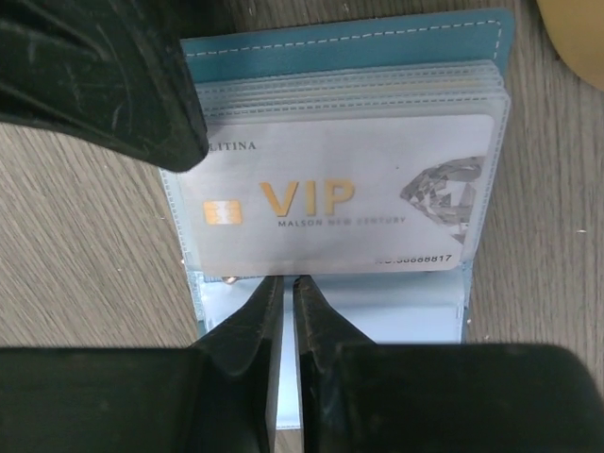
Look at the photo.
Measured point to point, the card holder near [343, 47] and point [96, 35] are 6.8cm apart.
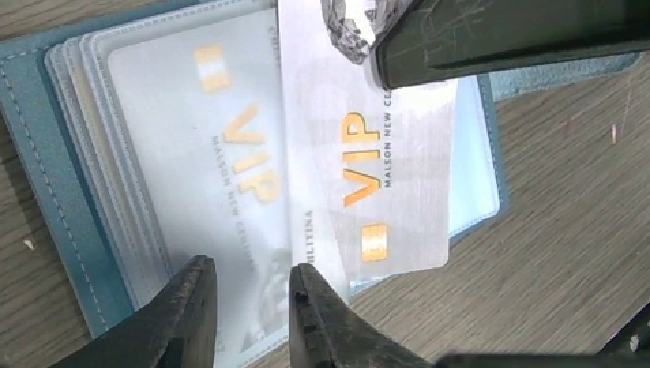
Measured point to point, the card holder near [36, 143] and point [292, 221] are 7.0cm apart.
